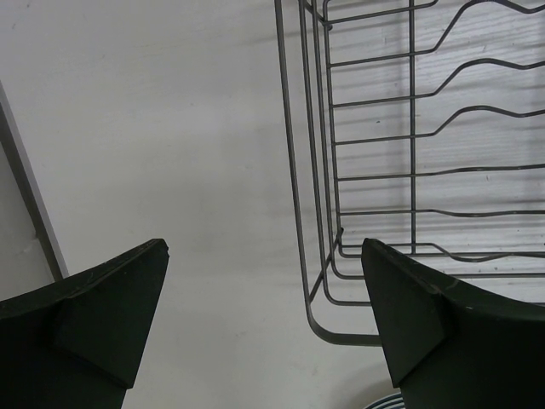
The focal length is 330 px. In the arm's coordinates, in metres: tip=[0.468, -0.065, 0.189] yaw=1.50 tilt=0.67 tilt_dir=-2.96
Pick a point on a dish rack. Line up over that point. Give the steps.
Dish rack: at (415, 112)
Going straight down, the gripper lands at: (304, 182)
Gap right in the image ≈ 0.092 m
Gap up in the image ≈ 0.062 m
Image right, in the arm's axes = (cos(yaw), sin(yaw)) = (cos(1.50), sin(1.50)) = (0.071, 0.997)
Image up, in the arm's axes = (-sin(yaw), cos(yaw)) = (-0.997, 0.071)
Move = gap right * image right + gap up * image up = 0.092 * (0.071, 0.997) + 0.062 * (-0.997, 0.071) = (-0.055, 0.096) m
Target = tip + move = (0.468, -0.065) + (-0.055, 0.096) = (0.413, 0.031) m
Distance to move = sqrt((-0.055)^2 + 0.096^2) = 0.111 m
Lined up to begin with (within 0.02 m)? 0.111 >= 0.02, so no
